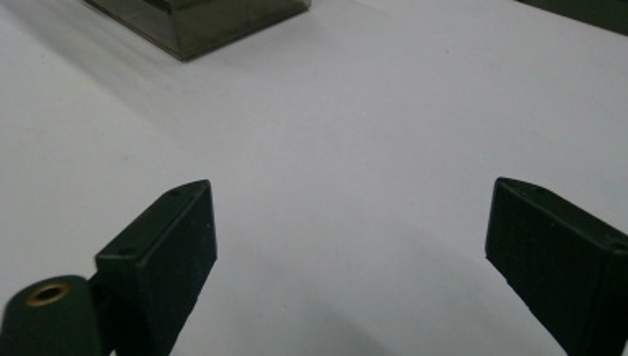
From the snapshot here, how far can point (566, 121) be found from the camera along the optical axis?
0.225 m

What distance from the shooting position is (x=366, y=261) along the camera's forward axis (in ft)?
0.489

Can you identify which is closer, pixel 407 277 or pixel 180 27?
pixel 407 277

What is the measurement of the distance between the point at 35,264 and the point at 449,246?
16.9 centimetres

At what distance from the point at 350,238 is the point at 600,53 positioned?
29.5 centimetres

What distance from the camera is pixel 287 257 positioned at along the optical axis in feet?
0.487

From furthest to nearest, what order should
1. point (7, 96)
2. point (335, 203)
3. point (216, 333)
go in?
point (7, 96)
point (335, 203)
point (216, 333)

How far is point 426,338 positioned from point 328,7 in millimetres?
288

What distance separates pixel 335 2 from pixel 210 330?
30.2 centimetres

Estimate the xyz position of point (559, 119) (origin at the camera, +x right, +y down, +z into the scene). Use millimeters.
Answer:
(158, -38, 226)

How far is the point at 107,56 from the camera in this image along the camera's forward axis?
0.797 ft

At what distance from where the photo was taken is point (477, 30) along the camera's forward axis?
0.307m

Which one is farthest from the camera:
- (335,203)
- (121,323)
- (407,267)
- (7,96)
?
(7,96)

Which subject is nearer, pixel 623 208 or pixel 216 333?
pixel 216 333

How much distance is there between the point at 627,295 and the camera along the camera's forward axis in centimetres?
6.3

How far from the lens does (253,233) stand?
156mm

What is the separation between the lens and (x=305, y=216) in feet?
0.535

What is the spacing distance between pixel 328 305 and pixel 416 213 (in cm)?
6.2

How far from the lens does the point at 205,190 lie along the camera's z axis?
0.092 m

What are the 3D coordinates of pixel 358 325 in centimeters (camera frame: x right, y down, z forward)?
(1.6, 5.4, 13.1)

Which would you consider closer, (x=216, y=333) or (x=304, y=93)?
(x=216, y=333)

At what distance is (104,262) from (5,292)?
108 mm

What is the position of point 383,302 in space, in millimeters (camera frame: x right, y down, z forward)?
(27, 48, 137)
